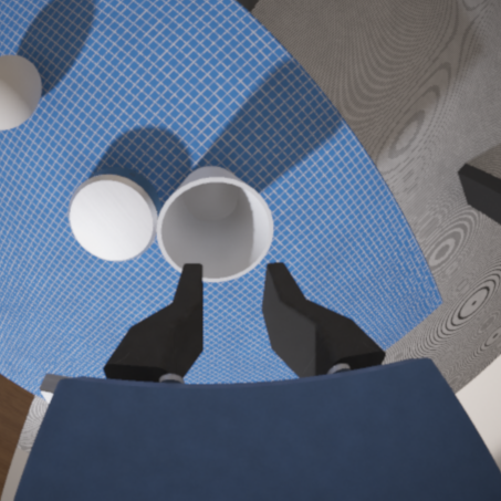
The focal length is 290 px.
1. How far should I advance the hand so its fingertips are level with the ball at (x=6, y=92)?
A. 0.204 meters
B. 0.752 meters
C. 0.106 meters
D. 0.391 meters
C. 0.106 meters
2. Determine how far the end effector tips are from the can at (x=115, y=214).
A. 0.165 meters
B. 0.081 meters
A. 0.165 meters
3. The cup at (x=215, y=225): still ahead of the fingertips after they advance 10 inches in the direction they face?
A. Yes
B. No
B. No
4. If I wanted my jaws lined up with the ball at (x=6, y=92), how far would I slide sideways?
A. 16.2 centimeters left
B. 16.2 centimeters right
A. 16.2 centimeters left
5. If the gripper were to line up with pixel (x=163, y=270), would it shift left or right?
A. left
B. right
A. left
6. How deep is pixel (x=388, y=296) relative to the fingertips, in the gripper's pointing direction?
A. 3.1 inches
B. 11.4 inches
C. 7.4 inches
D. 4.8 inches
C. 7.4 inches
